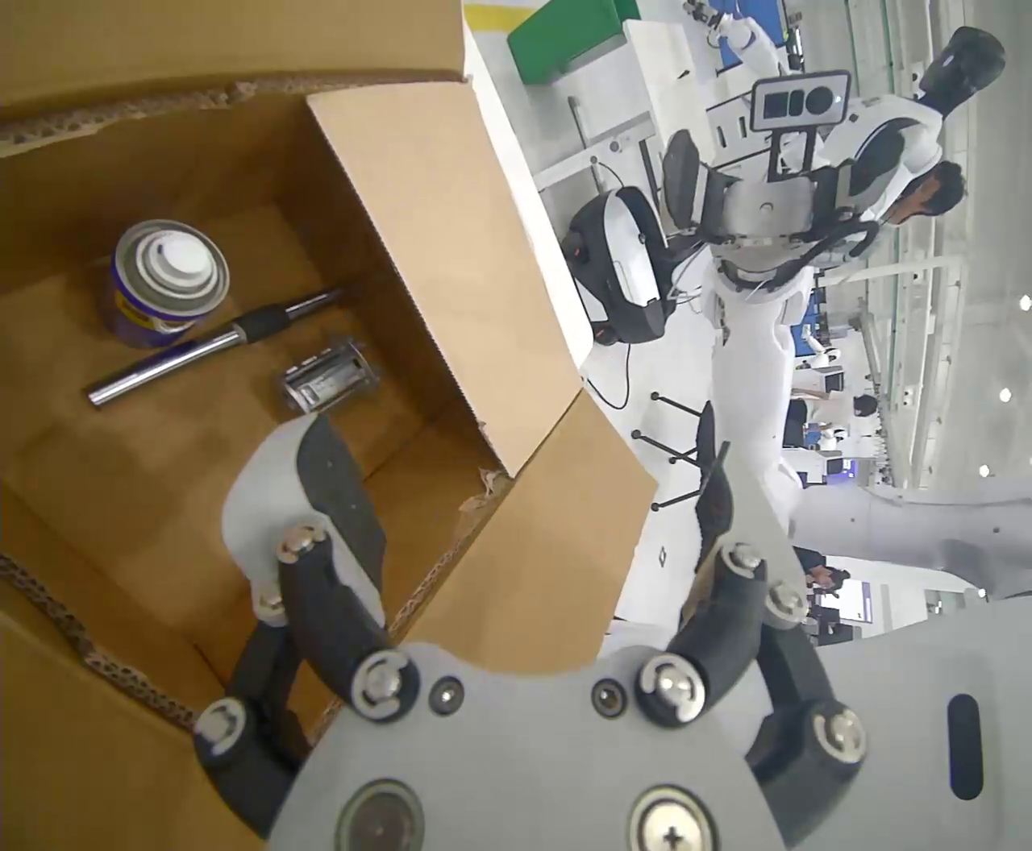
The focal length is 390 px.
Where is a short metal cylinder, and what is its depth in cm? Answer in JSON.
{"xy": [329, 384], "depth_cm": 27.8}
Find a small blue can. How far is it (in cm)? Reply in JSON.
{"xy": [166, 282], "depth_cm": 17.8}
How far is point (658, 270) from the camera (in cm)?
184.4
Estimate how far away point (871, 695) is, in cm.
29.2
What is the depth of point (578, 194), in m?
1.967
